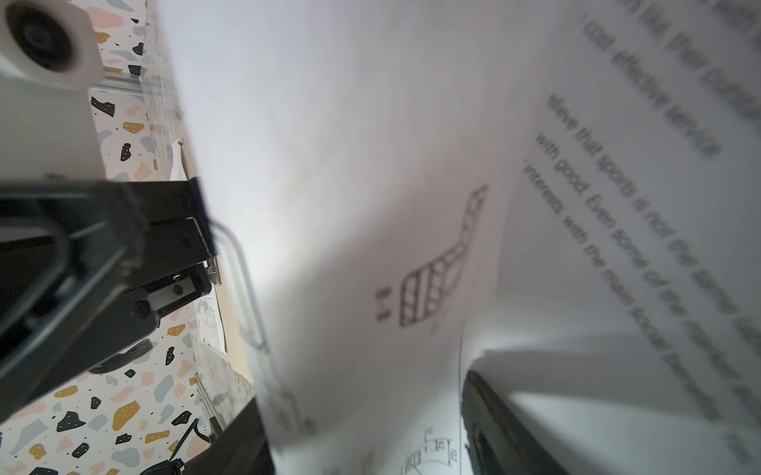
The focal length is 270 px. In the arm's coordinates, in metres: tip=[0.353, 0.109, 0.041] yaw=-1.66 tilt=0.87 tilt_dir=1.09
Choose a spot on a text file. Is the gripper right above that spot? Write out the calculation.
Text file: pixel (659, 206)
Spot straight below the gripper: (411, 360)
Offset right in the picture ≈ 0.062 m
Offset up in the picture ≈ 0.062 m
Picture right, in the arm's axes = (cos(yaw), sin(yaw)) = (cos(-1.66), sin(-1.66)) = (-0.089, -0.996)
Picture up, in the arm's axes = (-sin(yaw), cos(yaw)) = (0.996, -0.089)
Move = offset right · picture right + offset up · picture up = 0.062 · (-0.089, -0.996) + 0.062 · (0.996, -0.089) = (0.056, -0.067) m
Goal = tip + move = (0.353, 0.109) + (0.056, -0.067) = (0.409, 0.042) m
Distance to move = √(0.056² + (-0.067)²) = 0.087 m
Lined up (within 0.02 m)? 0.087 ≥ 0.02, so no
